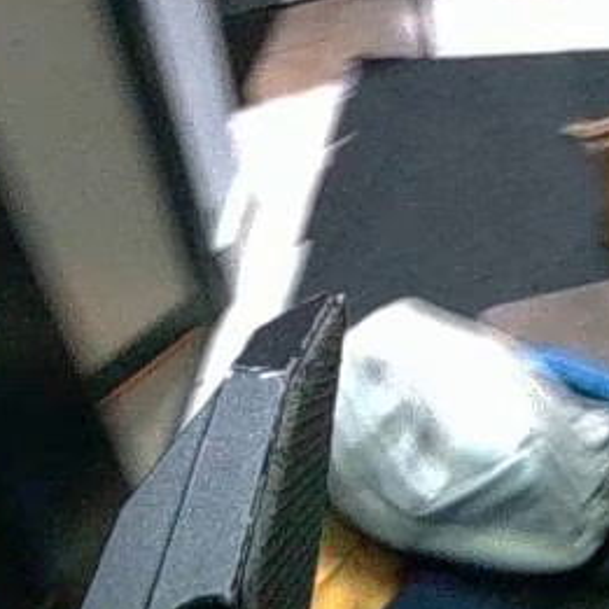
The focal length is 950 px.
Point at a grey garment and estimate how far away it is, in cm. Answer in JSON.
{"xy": [477, 446], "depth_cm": 47.4}
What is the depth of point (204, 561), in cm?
7.0
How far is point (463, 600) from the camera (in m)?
0.498
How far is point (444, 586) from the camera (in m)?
0.503
